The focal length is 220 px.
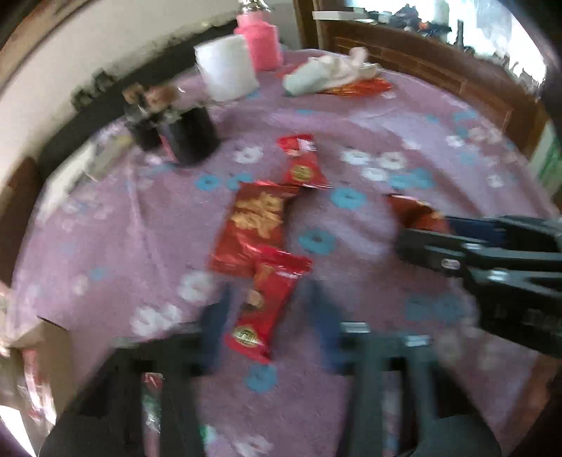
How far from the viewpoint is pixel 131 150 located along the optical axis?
0.294 m

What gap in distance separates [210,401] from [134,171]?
0.923 ft

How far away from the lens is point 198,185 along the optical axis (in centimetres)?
19.6

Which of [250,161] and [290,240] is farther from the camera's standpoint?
[250,161]

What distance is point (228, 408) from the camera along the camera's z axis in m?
0.095

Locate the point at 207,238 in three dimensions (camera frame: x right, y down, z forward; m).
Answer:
(-0.049, 0.006, 0.163)

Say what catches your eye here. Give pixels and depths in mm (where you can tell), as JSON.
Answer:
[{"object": "cardboard box", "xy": [45, 348]}, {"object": "small red packet", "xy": [259, 309], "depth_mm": 107}, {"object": "larger gold-lettered packet", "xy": [256, 224], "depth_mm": 142}]

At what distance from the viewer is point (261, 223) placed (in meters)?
0.141

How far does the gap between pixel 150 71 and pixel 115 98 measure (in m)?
0.266

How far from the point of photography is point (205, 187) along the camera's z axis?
7.60 inches

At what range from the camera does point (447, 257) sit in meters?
0.072

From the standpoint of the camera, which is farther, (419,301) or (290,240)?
(290,240)

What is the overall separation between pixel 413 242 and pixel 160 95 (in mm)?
244

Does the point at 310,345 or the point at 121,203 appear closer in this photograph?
the point at 310,345

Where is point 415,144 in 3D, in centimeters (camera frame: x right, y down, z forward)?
(15.1, -9.0, 17.7)

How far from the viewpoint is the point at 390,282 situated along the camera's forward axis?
119 millimetres

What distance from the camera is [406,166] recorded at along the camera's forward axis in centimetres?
16.5

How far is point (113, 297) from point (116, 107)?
1.345m
